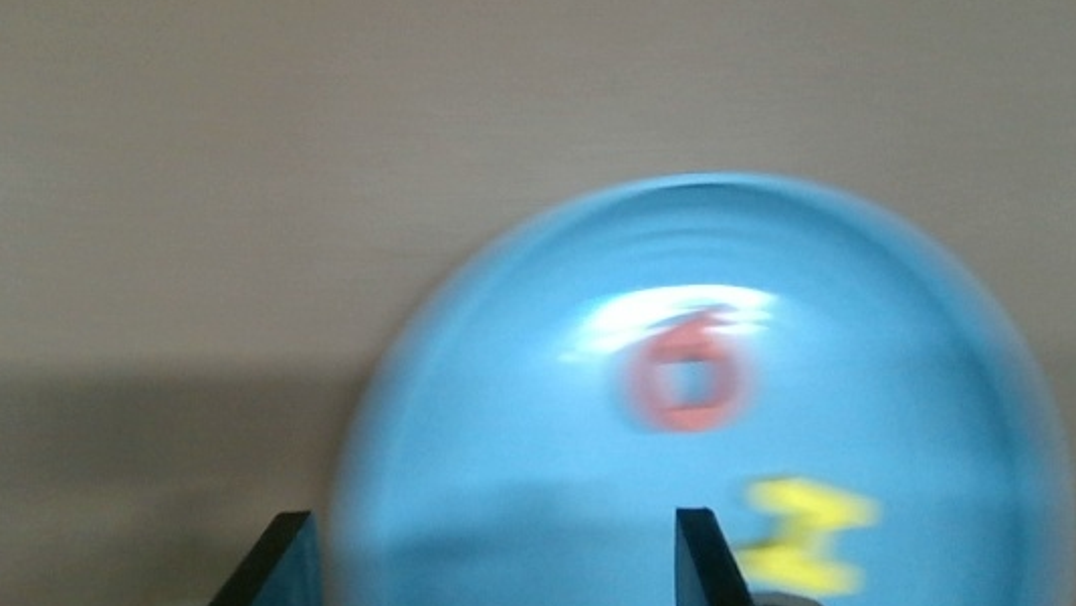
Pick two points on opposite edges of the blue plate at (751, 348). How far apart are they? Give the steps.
Real size ≈ 22.3 cm
Edge pixels: (339, 492), (1051, 405)
Size in pixels = √((1051 - 339)² + (492 - 405)²) = 717 px
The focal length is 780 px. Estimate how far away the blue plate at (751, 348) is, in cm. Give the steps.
Distance = focal length · real size / size in pixels = 780 · 22.3 / 717 = 24.3 cm
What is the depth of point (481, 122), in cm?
23.0
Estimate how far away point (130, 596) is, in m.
0.205
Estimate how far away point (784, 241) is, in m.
0.226
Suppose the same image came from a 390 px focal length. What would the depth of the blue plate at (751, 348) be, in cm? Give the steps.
Distance = focal length · real size / size in pixels = 390 · 22.3 / 717 = 12.1 cm
